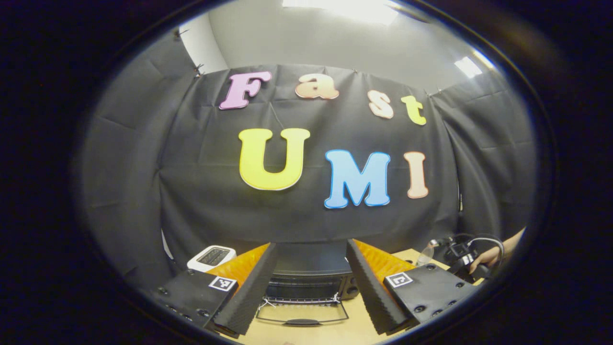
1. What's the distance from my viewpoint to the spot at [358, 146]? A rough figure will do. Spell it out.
Seven hundred fifty-two millimetres
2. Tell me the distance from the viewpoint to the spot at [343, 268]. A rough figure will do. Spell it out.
Three hundred sixty millimetres
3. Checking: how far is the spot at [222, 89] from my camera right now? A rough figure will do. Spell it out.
Seven hundred thirty-five millimetres
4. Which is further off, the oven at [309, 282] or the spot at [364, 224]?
The spot at [364, 224]
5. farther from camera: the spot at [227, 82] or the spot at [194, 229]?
The spot at [227, 82]
